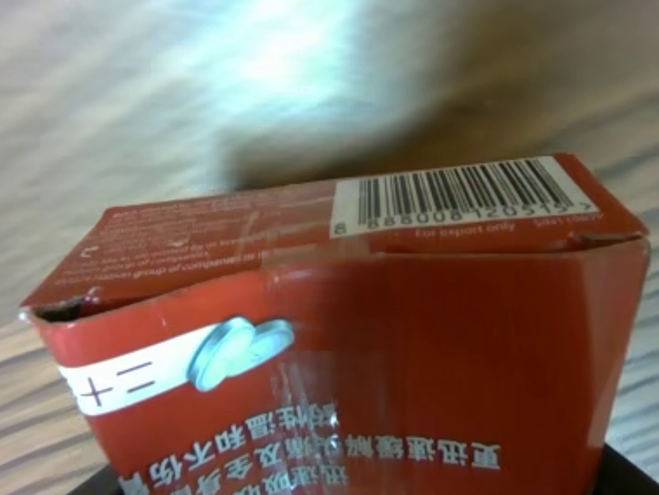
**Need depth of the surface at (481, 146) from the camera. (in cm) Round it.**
approx. 10 cm

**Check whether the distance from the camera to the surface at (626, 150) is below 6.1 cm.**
no

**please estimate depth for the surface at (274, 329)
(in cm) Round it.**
approx. 7 cm

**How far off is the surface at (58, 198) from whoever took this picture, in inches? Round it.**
approx. 5 in

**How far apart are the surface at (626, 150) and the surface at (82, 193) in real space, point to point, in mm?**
approx. 109 mm

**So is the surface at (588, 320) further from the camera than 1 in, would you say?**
yes

